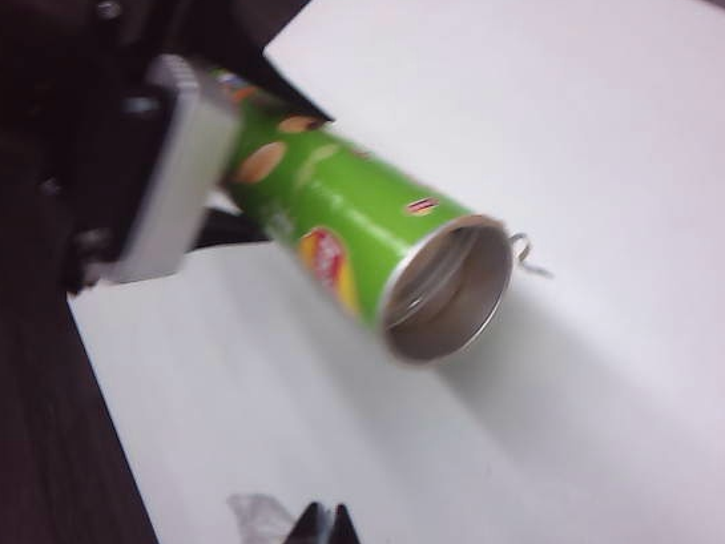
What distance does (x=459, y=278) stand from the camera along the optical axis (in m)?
0.267

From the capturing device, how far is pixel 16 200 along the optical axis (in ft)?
6.468

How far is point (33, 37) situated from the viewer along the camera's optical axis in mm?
228

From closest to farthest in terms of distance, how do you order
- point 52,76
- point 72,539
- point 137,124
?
point 137,124 < point 52,76 < point 72,539

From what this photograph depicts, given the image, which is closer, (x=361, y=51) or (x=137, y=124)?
(x=137, y=124)

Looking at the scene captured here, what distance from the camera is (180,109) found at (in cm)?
18.1

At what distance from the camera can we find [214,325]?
1.396 ft

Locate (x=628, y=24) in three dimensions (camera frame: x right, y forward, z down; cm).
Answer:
(17.0, 38.4, -15.8)

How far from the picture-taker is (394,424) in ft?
1.107

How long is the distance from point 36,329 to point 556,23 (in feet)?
5.350

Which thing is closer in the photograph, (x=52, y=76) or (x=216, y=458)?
(x=52, y=76)

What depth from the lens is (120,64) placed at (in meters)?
0.238

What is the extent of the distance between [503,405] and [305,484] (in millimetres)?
121

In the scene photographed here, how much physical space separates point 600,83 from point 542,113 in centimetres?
3.9

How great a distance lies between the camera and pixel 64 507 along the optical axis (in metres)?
1.350

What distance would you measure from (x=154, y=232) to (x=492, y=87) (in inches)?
11.33

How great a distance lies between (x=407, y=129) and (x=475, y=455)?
23.0 centimetres

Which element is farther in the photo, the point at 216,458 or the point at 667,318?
the point at 216,458

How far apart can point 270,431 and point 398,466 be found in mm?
87

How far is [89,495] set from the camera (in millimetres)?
1334

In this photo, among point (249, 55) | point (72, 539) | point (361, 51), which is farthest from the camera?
point (72, 539)

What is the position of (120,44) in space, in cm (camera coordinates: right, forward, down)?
(-9.8, 25.1, -9.2)

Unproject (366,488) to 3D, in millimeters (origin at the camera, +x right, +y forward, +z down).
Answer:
(2, 327, 118)
